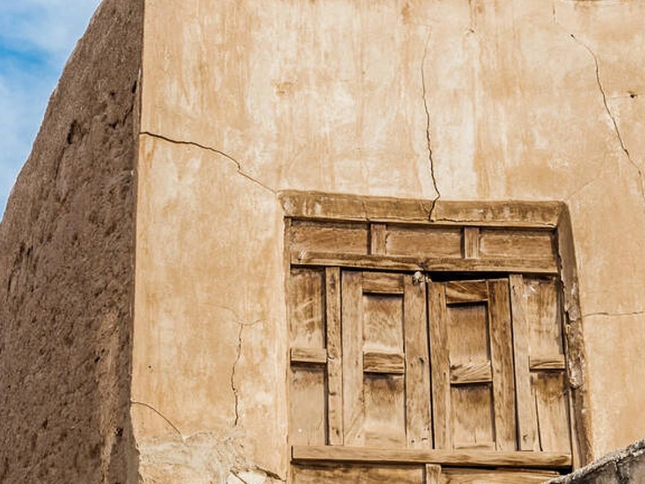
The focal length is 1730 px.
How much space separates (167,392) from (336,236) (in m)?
1.03

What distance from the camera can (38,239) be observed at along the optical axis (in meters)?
8.51

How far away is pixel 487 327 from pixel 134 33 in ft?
6.40

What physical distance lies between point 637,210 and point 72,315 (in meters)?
2.49

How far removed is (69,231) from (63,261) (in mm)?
137

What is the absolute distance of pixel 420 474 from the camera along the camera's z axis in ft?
22.6

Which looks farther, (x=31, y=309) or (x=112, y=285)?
(x=31, y=309)

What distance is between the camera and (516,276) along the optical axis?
7.24m

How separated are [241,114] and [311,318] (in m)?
0.92

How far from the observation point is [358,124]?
292 inches

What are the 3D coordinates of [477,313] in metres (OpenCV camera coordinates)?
(0.65, 0.30, 7.22)

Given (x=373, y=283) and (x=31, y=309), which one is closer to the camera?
(x=373, y=283)

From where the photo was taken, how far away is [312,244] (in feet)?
23.6

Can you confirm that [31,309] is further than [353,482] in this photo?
Yes

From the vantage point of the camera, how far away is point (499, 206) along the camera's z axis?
7.32 metres

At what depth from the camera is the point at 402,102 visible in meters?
7.47

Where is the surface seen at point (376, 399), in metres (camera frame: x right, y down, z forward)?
(0.22, 0.64, 7.01)

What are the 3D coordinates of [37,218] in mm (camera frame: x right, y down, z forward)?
(-1385, -112, 8595)

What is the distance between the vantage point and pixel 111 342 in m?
7.02

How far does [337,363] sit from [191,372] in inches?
24.7

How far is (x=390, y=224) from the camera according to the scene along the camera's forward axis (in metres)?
7.30
